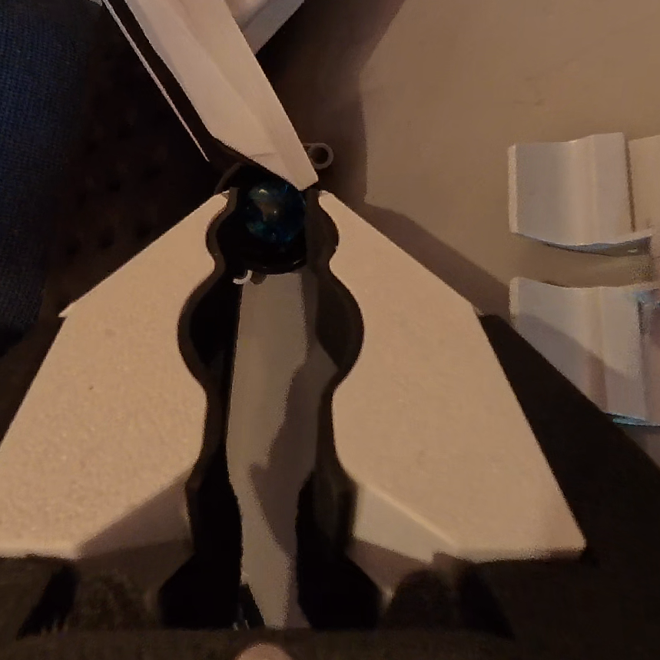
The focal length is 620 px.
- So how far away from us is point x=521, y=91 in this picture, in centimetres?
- 14.6 centimetres
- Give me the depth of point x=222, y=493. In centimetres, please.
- 17.5 centimetres
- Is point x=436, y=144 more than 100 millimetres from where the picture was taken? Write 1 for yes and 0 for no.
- 1
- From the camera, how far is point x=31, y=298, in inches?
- 9.8 inches
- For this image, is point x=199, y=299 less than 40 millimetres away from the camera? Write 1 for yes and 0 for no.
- 0
